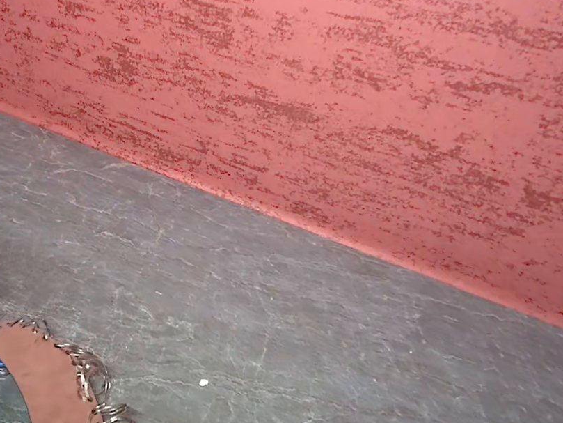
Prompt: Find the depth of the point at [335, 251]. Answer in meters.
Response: 0.585 m

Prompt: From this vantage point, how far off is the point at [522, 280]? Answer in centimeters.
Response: 61.8 cm

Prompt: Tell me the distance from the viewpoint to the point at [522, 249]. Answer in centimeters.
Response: 60.4 cm

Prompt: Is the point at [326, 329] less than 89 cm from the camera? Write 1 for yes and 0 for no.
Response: 1

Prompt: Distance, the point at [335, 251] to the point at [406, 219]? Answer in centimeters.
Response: 9.7 cm

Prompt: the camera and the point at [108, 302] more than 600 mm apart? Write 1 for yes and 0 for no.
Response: 0

